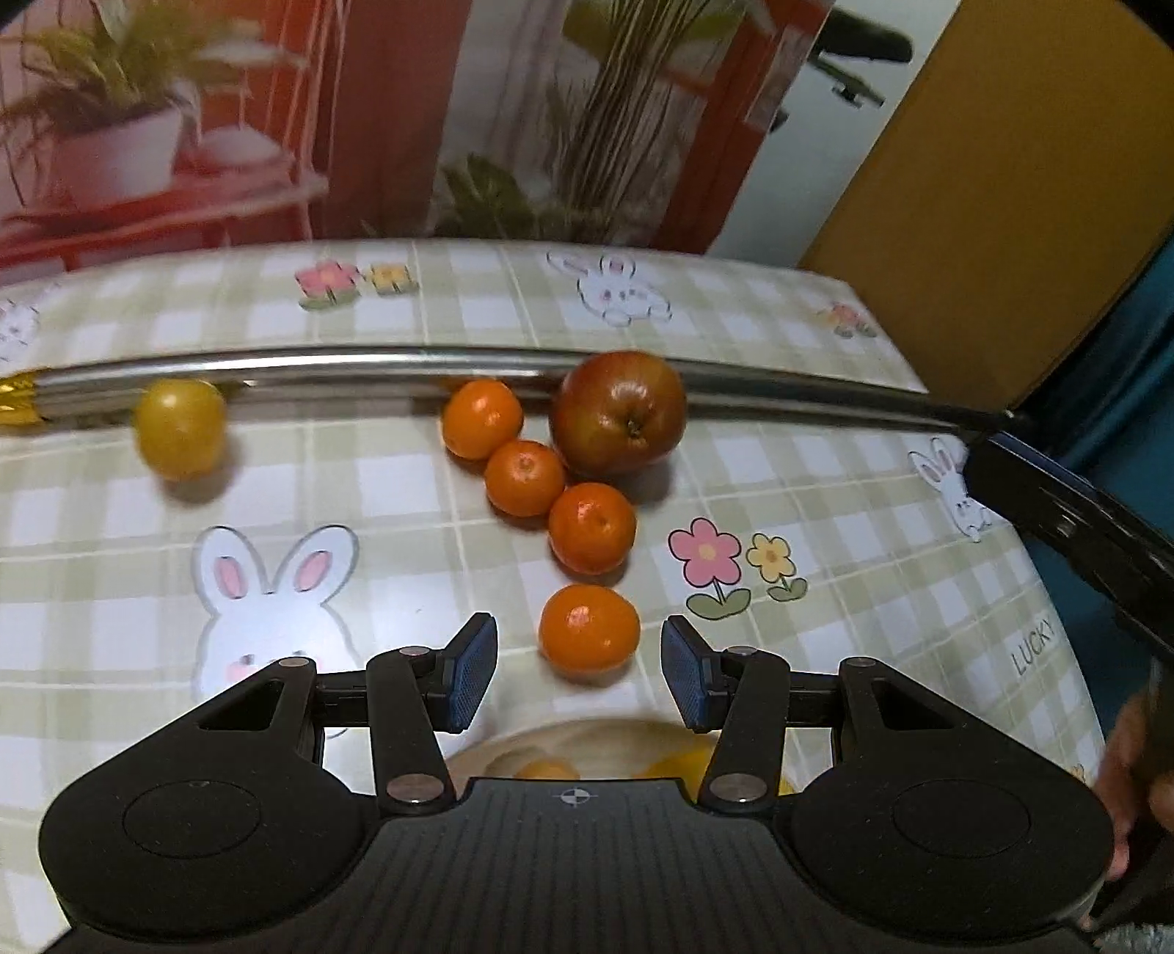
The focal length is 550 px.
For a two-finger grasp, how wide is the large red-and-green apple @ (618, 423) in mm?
64

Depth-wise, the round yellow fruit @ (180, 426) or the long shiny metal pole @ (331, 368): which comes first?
round yellow fruit

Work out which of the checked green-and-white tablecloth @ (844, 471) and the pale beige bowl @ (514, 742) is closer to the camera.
pale beige bowl

